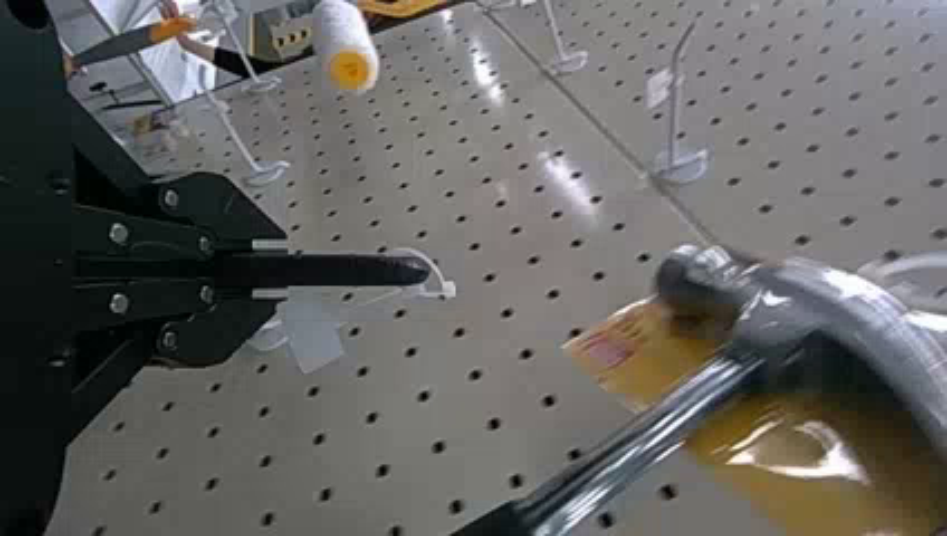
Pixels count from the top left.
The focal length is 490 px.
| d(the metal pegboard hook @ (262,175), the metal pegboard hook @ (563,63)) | 11.2 inches |
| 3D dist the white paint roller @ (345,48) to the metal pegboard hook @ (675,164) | 9.2 inches |
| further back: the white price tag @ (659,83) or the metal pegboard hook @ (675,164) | The white price tag |
